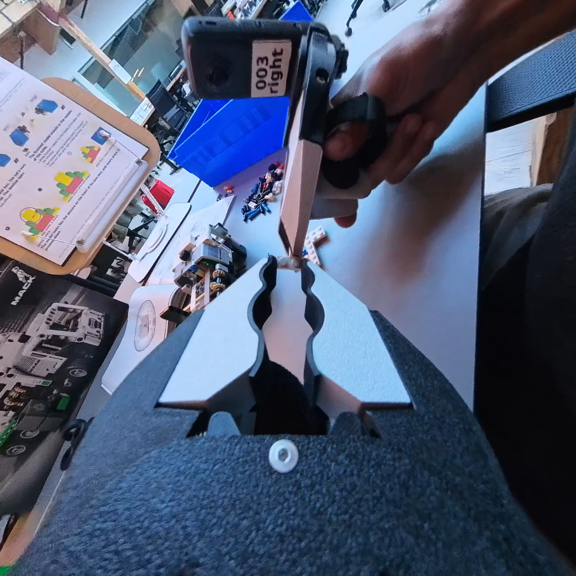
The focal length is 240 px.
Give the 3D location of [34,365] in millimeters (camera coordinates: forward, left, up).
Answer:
(405, 426, -130)

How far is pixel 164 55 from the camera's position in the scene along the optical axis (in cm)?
492.5

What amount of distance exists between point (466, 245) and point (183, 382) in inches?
7.56

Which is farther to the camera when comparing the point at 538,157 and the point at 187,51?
the point at 538,157

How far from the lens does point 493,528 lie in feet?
0.138

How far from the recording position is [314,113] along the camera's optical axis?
13.9cm

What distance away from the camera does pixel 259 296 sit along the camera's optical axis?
103mm

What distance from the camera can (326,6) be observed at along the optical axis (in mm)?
3399

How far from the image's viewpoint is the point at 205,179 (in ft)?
1.731

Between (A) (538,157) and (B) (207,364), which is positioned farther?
(A) (538,157)

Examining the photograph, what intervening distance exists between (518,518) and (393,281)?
6.19 inches

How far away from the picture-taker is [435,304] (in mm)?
163

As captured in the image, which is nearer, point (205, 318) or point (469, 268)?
point (205, 318)

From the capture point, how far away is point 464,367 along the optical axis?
0.457 feet

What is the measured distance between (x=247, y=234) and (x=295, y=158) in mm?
226

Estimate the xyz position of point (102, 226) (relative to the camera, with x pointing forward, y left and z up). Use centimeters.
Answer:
(46.1, 35.4, 11.7)

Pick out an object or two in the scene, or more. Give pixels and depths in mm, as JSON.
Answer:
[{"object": "blue bin", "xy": [230, 140], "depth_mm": 424}, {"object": "wooden board", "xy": [151, 152], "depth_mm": 502}]

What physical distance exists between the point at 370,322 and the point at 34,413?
575mm
